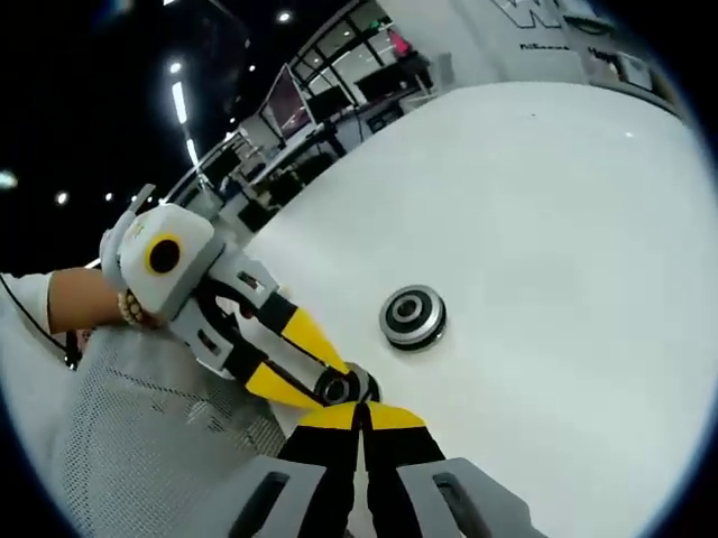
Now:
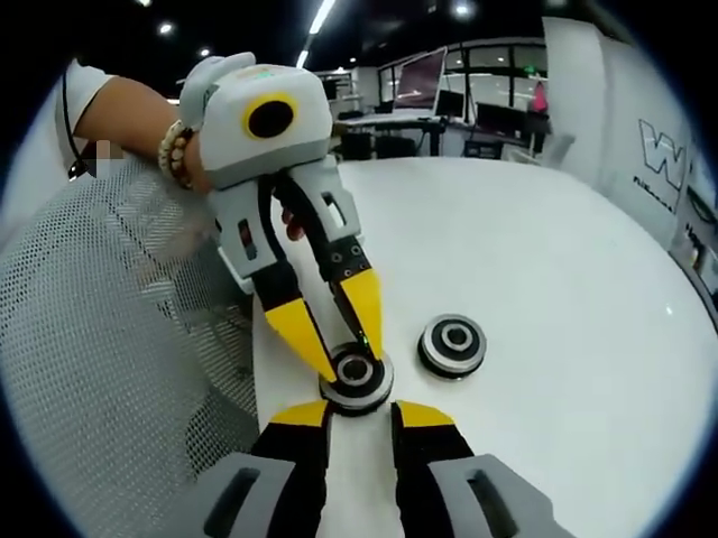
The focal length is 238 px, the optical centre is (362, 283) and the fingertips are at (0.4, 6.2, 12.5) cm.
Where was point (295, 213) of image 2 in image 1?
[236, 300]
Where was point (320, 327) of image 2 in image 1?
[294, 374]
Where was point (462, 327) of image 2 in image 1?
[409, 297]
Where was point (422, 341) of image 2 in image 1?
[383, 330]
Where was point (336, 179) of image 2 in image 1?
[242, 257]
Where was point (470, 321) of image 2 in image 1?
[414, 286]
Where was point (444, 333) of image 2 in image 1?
[395, 313]
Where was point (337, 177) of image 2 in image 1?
[242, 255]
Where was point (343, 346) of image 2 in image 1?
[321, 377]
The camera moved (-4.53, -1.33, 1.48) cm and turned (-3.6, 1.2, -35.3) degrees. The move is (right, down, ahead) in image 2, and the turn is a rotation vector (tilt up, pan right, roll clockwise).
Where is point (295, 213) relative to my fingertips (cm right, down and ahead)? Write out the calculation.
Match in image 1: (236, 300)
Lens distortion: too large to triangulate
Depth: about 14.1 cm
Right of the camera: about -4.2 cm
Down from the camera: about -4.4 cm
From the fingertips = (right, down, depth) - fingertips = (-4.2, -4.4, 14.1) - (0.4, 6.2, 12.5) = (-4.6, -10.6, 1.6) cm
Would the fingertips close on that exact spot? no
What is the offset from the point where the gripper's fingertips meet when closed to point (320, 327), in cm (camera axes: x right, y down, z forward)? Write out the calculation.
Match in image 1: (294, 374)
Lens distortion: too large to triangulate
Depth: about 16.8 cm
Right of the camera = (x - centre x) * depth / focal length = (320 - 362) * 16.8 / 238 = -3.0 cm
Down from the camera = (y - centre y) * depth / focal length = (327 - 283) * 16.8 / 238 = 3.1 cm
From the fingertips = (right, down, depth) - fingertips = (-3.0, 3.1, 16.8) - (0.4, 6.2, 12.5) = (-3.4, -3.1, 4.3) cm
Would the fingertips close on that exact spot? no
